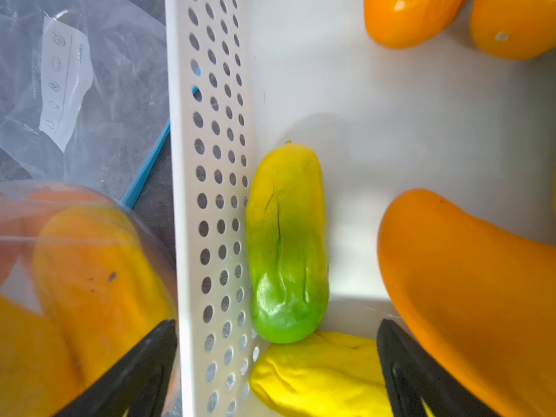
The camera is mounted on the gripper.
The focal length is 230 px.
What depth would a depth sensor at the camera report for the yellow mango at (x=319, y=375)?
13.3cm
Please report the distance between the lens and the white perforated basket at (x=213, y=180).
13.8cm
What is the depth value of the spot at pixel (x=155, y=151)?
23.2cm
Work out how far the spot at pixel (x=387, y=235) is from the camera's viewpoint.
13.5cm
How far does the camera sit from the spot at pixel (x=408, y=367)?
7.9cm
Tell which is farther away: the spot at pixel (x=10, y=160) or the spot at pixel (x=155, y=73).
the spot at pixel (x=10, y=160)
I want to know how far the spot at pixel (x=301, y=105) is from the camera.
17.7cm
